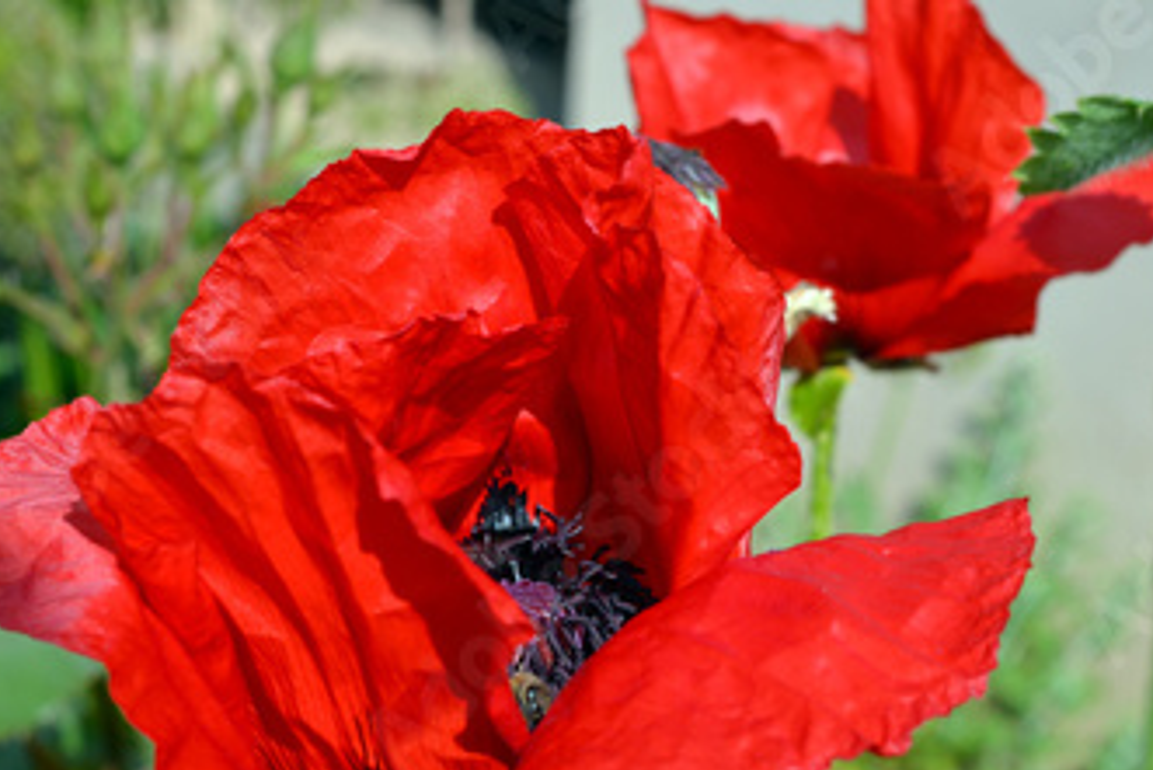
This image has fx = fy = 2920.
What's the distance to the red petal at (771, 677) from the camera position?
Answer: 29.8 centimetres
Does the black flower center fall at a range of less than 20 centimetres from the camera?
Answer: no
Would the spot at pixel (353, 531) be more than 14 centimetres from the camera in this shot?
Answer: yes
What's the camera depth reading for the spot at pixel (384, 207)?
Answer: 33.2 centimetres
how far the black flower center at (552, 590) from the red petal at (771, 677)
Answer: 5.6 centimetres
How far does the spot at pixel (573, 283) lie from the point of view of this shot?
Answer: 33.4 centimetres
From where this photo was taken, how far away is the spot at pixel (304, 235)?
Answer: 33.0 centimetres
